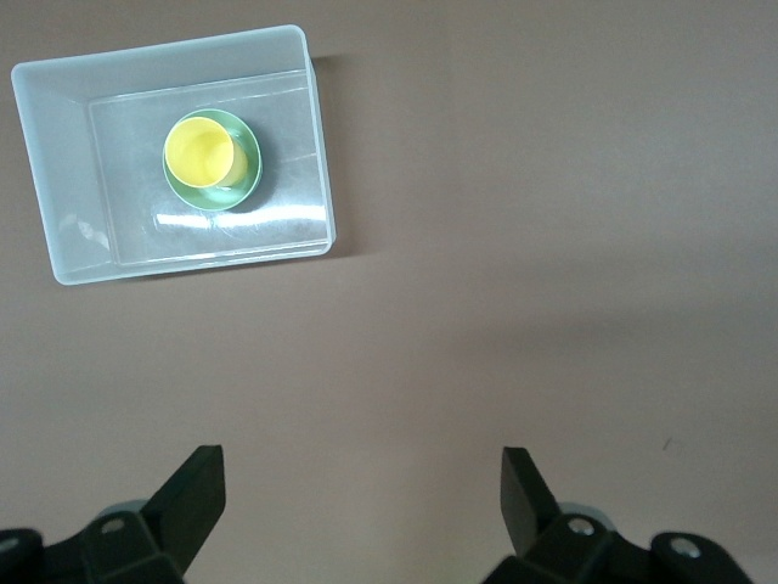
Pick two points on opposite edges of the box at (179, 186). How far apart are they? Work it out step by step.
Real span ≈ 26.2 cm
Endpoints: (159, 45), (191, 269)
Apparent span = √((191 - 159)² + (269 - 45)²) = 226 px
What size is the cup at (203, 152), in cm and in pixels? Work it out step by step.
Real span ≈ 8.6 cm
Endpoints: (164, 152), (244, 152)
Apparent span = 244 - 164 = 80 px
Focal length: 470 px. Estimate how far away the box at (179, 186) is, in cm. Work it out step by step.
Distance = focal length × real span / apparent span = 470 × 26.2 / 226 = 54.5 cm
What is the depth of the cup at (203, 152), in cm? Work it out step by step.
Distance = focal length × real span / apparent span = 470 × 8.6 / 80 = 50.5 cm
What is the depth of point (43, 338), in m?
0.638
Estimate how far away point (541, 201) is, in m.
0.599
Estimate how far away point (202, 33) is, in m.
0.586
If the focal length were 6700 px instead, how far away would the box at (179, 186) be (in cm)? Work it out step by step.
Distance = focal length × real span / apparent span = 6700 × 26.2 / 226 = 776.7 cm
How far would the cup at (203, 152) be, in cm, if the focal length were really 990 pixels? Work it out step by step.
Distance = focal length × real span / apparent span = 990 × 8.6 / 80 = 106.4 cm
